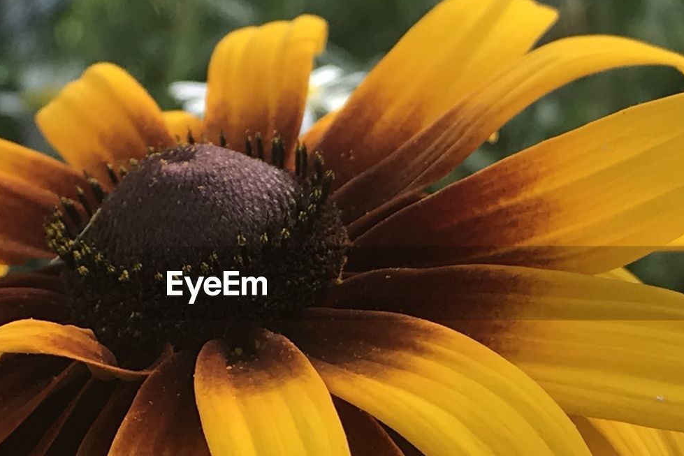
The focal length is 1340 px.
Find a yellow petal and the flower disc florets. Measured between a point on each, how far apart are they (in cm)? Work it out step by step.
Yellow petal: pixel (499, 111), depth ≈ 10.3 cm
Flower disc florets: pixel (200, 241), depth ≈ 10.5 cm
Offset in the image plane ≈ 2.5 cm
Depth offset = 10.5 − 10.3 = 0.2 cm
Straight-line distance = √(offset in the image plane² + depth offset²) = √(2.5² + 0.2²) = 2.5 cm
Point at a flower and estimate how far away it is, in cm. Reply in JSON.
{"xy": [317, 101], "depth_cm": 19.5}
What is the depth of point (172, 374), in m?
0.098
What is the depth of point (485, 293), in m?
0.096
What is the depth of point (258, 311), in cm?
10.3
